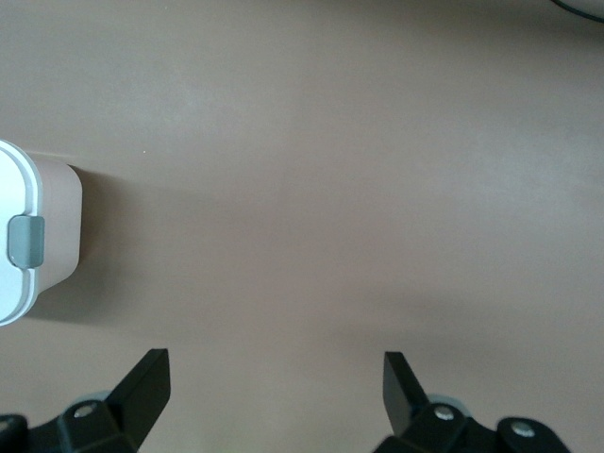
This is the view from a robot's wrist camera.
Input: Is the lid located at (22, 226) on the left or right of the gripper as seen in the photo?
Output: left
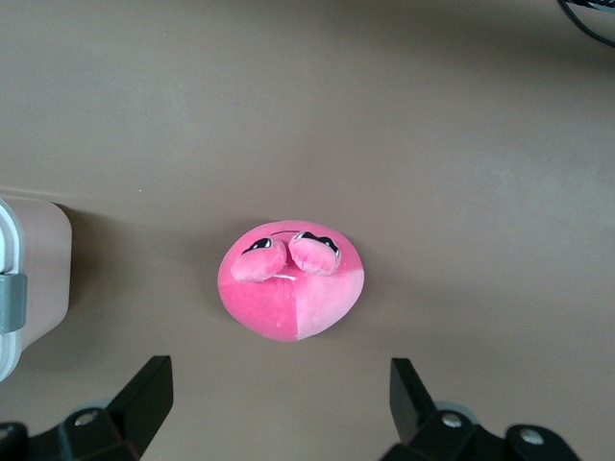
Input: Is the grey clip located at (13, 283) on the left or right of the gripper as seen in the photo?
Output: left
